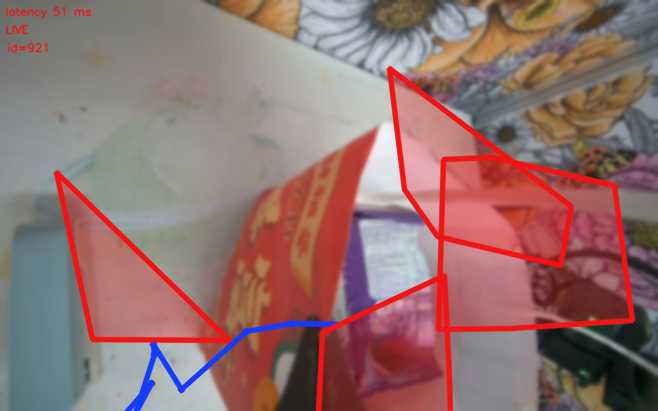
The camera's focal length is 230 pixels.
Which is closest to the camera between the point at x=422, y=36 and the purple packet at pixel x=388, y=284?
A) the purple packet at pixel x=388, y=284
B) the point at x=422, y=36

A) the purple packet at pixel x=388, y=284

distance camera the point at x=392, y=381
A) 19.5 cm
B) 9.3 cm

A) 19.5 cm

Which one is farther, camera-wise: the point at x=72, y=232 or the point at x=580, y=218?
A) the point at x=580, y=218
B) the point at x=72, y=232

A) the point at x=580, y=218

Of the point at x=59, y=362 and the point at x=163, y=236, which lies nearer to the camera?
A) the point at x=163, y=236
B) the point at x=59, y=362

B) the point at x=59, y=362

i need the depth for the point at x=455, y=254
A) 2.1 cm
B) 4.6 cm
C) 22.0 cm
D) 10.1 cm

C) 22.0 cm

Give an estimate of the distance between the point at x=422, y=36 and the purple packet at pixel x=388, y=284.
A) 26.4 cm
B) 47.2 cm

B) 47.2 cm

